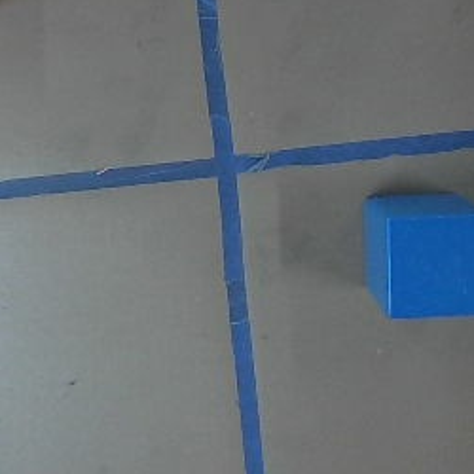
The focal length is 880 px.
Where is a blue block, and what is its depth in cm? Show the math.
Location: (425, 241)
Endpoints: (428, 196), (428, 317)
Size in pixels = 317 - 196 = 121 px
Physical size ≈ 5.9 cm
Distance from the camera = focal length · physical size / size in pixels = 880 · 5.9 / 121 = 42.9 cm
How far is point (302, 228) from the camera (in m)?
0.459
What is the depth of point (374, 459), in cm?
47.4
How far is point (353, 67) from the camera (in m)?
0.447
